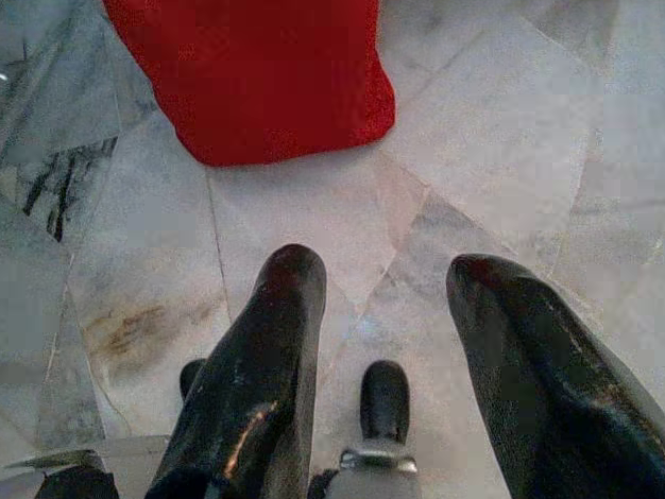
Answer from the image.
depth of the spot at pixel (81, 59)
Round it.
~76 centimetres
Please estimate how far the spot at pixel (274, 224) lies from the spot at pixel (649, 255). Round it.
~56 centimetres
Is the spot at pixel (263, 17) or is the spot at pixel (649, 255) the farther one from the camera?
the spot at pixel (649, 255)
